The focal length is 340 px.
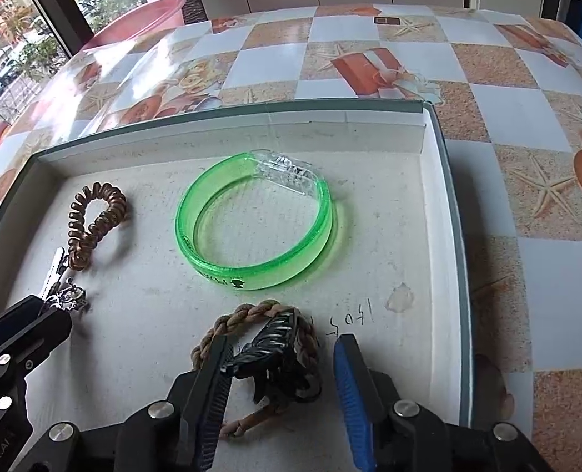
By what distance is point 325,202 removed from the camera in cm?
15.1

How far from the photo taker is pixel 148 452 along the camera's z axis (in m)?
0.059

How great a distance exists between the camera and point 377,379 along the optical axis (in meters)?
0.093

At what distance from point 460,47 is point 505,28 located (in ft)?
0.312

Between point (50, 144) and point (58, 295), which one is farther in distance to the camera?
point (50, 144)

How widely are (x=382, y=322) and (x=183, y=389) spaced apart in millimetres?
82

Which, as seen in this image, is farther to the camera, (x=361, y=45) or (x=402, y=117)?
(x=361, y=45)

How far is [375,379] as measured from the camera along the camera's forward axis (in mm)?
92

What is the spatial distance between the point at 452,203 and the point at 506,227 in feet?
0.170

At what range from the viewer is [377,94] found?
21.5cm

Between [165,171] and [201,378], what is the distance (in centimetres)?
15.3

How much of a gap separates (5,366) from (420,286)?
0.182 m

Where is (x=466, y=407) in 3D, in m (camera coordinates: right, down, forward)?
(0.053, 0.050, 0.082)

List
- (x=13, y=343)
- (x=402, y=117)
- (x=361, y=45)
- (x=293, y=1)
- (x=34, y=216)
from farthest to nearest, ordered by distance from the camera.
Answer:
1. (x=293, y=1)
2. (x=361, y=45)
3. (x=34, y=216)
4. (x=402, y=117)
5. (x=13, y=343)

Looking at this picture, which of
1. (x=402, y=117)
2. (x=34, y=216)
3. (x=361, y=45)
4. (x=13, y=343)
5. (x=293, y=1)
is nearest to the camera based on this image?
(x=13, y=343)

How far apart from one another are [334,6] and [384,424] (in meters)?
0.391

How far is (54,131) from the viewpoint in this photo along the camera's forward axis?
0.288m

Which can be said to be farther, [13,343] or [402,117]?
[402,117]

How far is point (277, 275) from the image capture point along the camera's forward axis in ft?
0.462

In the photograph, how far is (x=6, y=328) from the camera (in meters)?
0.128

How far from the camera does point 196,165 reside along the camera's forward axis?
201 mm

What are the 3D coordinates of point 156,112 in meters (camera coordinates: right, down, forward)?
(-0.111, -0.105, 0.257)

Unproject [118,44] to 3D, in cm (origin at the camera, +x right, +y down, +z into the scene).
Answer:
(-24.6, -28.4, 39.2)
